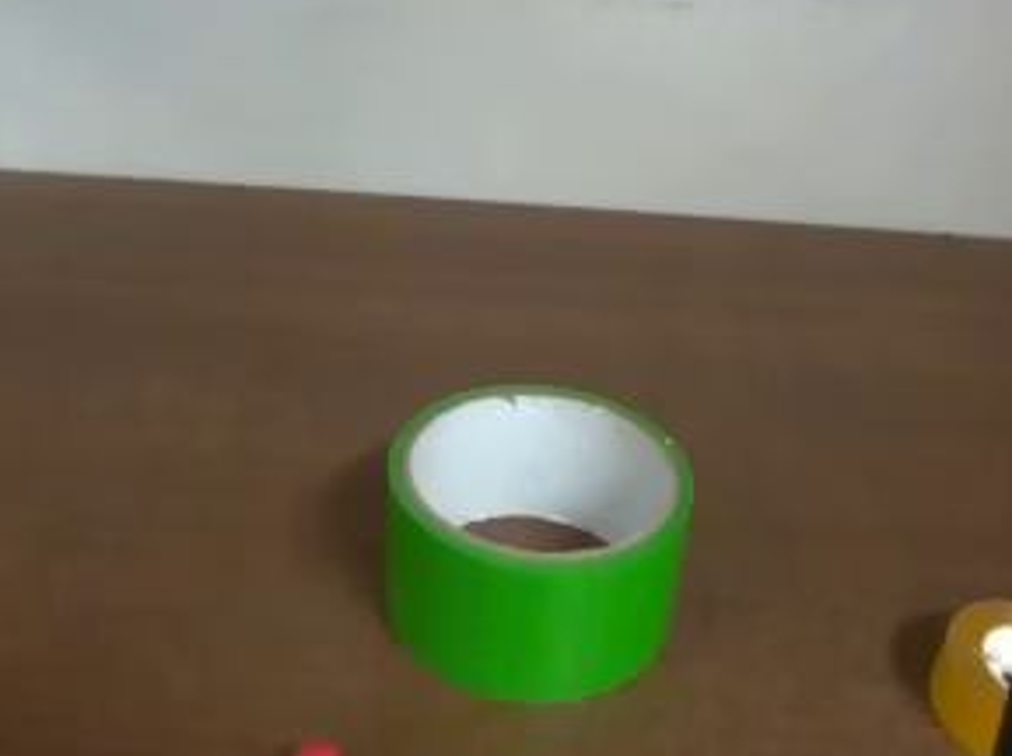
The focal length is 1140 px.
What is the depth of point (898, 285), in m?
0.573
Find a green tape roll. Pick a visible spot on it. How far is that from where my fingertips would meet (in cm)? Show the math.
Where the fingertips would meet: pixel (456, 735), depth ≈ 9.5 cm
Green tape roll: pixel (534, 624), depth ≈ 30.3 cm
Ahead = object depth - fingertip depth = 30.3 - 9.5 = 20.8 cm
Right of the fingertips ≈ 2.0 cm
Down from the fingertips ≈ 4.7 cm
Straight-line distance = √(ahead² + right² + down²) = √(20.8² + 2.0² + 4.7²) = 21.4 cm
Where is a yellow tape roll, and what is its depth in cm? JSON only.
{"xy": [1010, 638], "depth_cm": 32.5}
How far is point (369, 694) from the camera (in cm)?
31.9
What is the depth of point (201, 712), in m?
0.309
